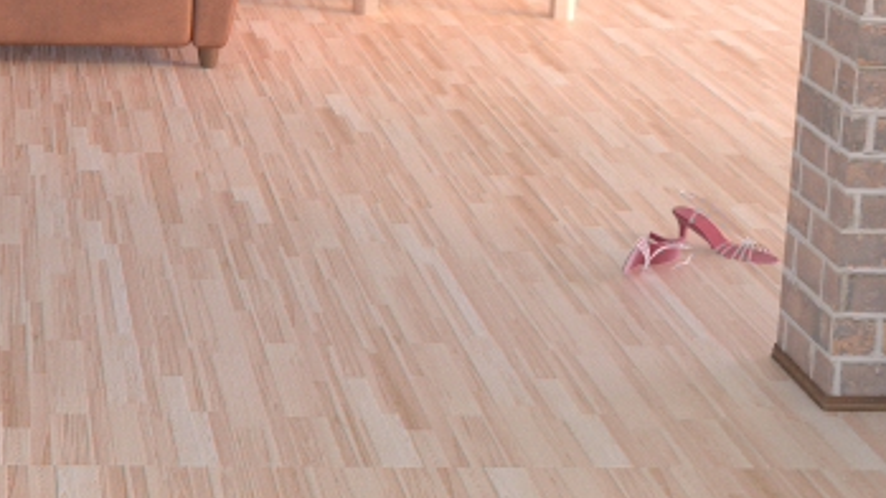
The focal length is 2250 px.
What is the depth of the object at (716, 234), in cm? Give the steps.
Endpoints: (672, 211), (777, 260)
Physical span ≈ 19.1 cm
Apparent span = √((777 - 672)² + (260 - 211)²) = 116 px
Depth = focal length · physical span / apparent span = 2250 · 19.1 / 116 = 370.5 cm
